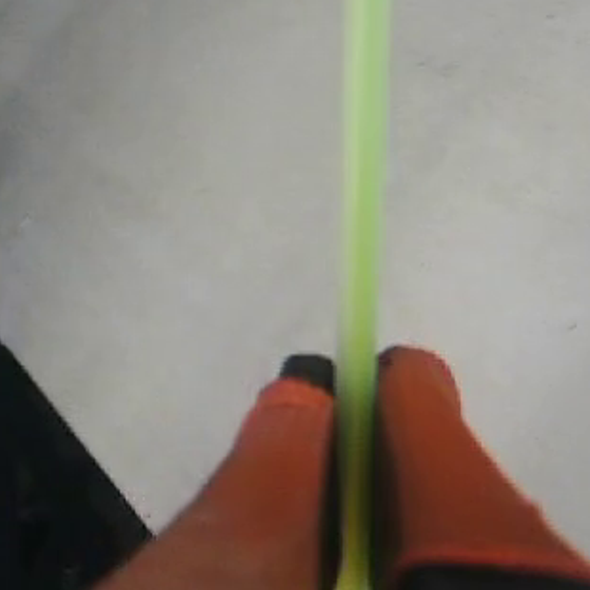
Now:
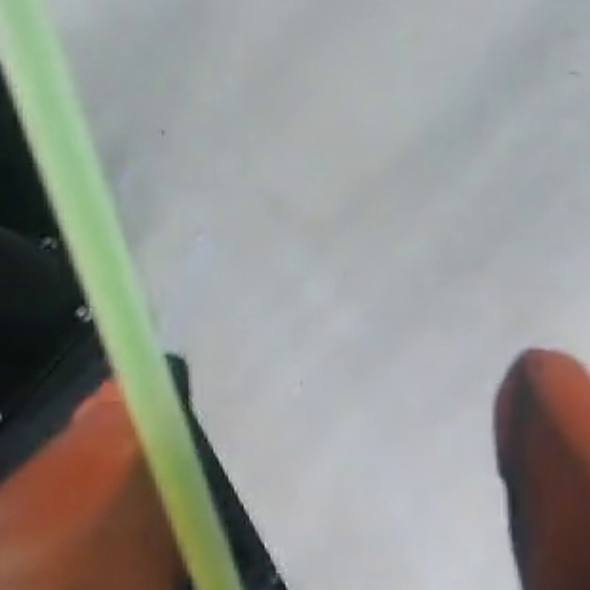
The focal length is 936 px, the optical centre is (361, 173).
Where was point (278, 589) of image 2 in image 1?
[145, 535]
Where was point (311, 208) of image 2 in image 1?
[137, 179]
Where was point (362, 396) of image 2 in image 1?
[206, 348]
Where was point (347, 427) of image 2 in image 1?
[194, 378]
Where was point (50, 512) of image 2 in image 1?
on the gripper
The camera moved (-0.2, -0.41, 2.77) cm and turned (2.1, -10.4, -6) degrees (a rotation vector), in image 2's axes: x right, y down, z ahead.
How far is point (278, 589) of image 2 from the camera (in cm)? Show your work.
Match in image 1: (145, 535)
Lens distortion: small
With the camera's turn undone = (145, 535) rotated by (-2.1, 10.4, 6) degrees = (279, 549)
Parallax in y = 549 − 589 = -40 px
Pixels from centre = 549 − 173 = 376 px
Depth = (focal length × move down − pixels from centre × move ahead) / parallax = (936 × (-0.41) − 376 × 2.77) / (-40) = (-383.76 − 1041.52) / (-40) = -1425.28 / (-40) = 35.6 cm
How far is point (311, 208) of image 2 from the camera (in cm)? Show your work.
Match in image 1: (137, 179)
Lens distortion: small
With the camera's turn undone = (137, 179) rotated by (-2.1, 10.4, 6) degrees = (309, 199)
Parallax in y = 199 − 208 = -9 px, too small to triangulate
Estimated depth ≈ 46.7 cm
